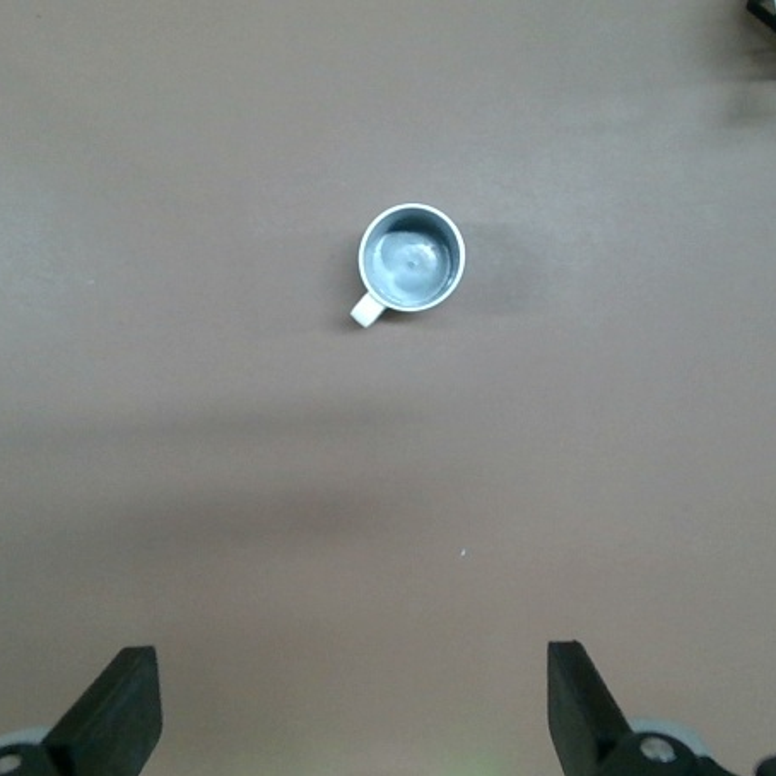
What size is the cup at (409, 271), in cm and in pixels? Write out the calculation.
True size: about 9.5 cm
Edges: (404, 310), (419, 203)
Size in pixels = sqrt((419 - 404)^2 + (310 - 203)^2) = 108 px
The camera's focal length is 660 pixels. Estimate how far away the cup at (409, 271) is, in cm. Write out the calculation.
Distance from the camera = focal length * true size / size in pixels = 660 * 9.5 / 108 = 58.1 cm
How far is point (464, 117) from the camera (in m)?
0.587
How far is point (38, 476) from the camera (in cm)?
65.7
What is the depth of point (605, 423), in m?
0.628
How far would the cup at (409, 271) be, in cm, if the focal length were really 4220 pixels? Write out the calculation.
Distance from the camera = focal length * true size / size in pixels = 4220 * 9.5 / 108 = 371.2 cm
